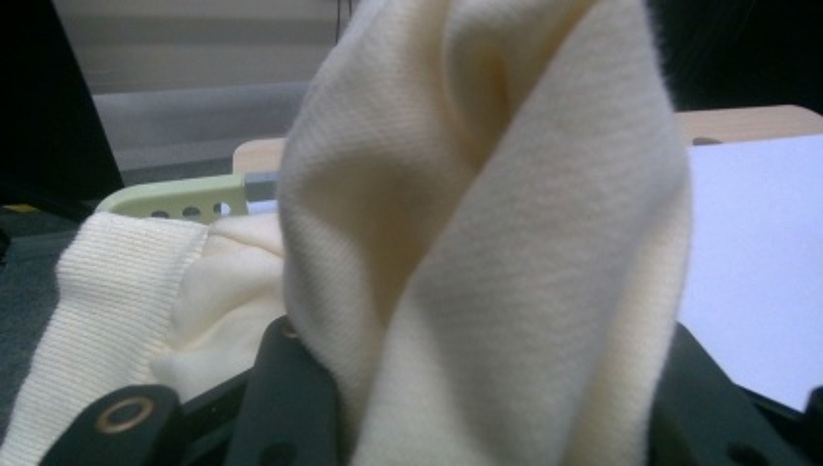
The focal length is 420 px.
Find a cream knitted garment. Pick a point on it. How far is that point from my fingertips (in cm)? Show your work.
Where the fingertips would meet: at (447, 261), depth ≈ 11.4 cm
Cream knitted garment: at (484, 191), depth ≈ 5.3 cm
Forward = object depth - fingertip depth = 5.3 - 11.4 = -6.1 cm
Right of the fingertips ≈ -0.1 cm
Down from the fingertips ≈ -1.3 cm
Straight-line distance = √(forward² + right² + down²) = √((-6.1)² + (-0.1)² + (-1.3)²) = 6.2 cm
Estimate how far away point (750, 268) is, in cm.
33.3
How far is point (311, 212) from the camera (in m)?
0.066
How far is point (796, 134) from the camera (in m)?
0.552
